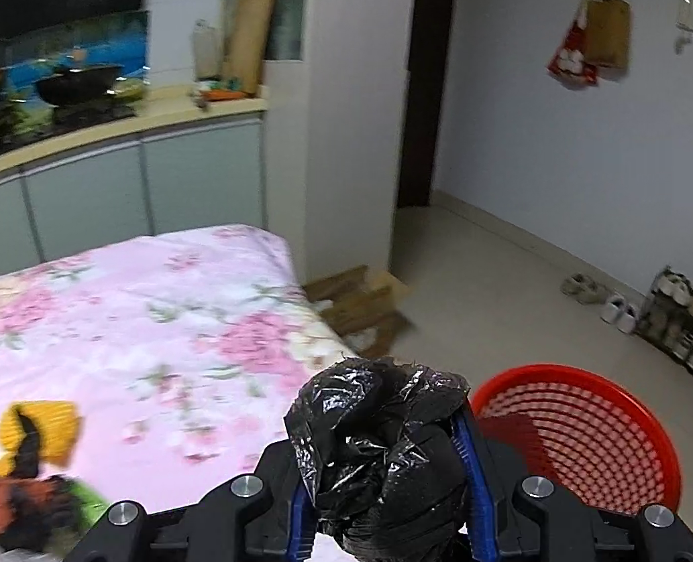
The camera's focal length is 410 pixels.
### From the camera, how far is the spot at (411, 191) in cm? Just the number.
252.5

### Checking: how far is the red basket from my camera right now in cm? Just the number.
31.7

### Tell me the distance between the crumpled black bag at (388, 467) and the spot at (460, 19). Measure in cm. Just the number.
255.4

